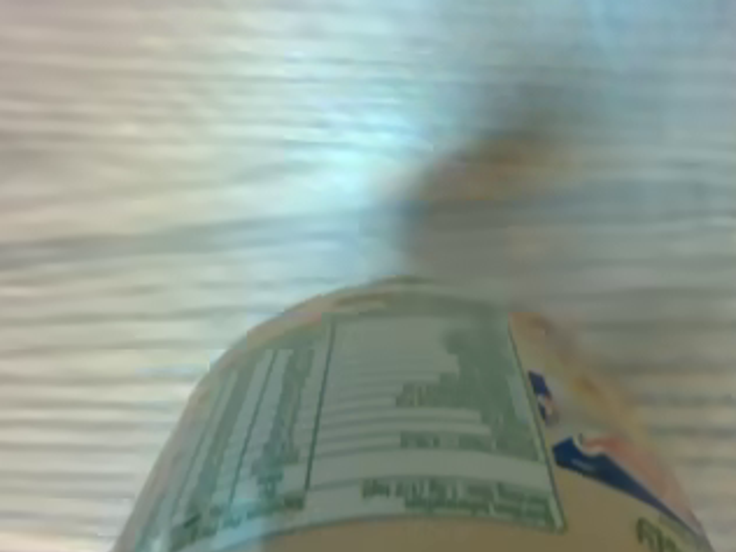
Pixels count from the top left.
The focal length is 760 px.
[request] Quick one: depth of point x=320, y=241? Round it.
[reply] In camera coordinates, point x=320, y=241 has a depth of 8 in.
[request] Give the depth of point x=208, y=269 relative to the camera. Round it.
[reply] The distance between the lens and point x=208, y=269 is 8 in.
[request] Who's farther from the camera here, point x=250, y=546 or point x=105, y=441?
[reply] Of point x=250, y=546 and point x=105, y=441, the one with the larger depth is point x=105, y=441.
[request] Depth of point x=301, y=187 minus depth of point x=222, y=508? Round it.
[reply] The distance from the camera to point x=301, y=187 exceeds that to point x=222, y=508 by 5 in.
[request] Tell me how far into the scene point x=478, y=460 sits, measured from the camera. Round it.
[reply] The range from the camera to point x=478, y=460 is 3 in.
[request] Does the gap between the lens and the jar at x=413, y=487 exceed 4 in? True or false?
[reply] false
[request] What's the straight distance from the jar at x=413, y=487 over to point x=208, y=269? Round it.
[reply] Between the jar at x=413, y=487 and point x=208, y=269, the distance is 6 in.
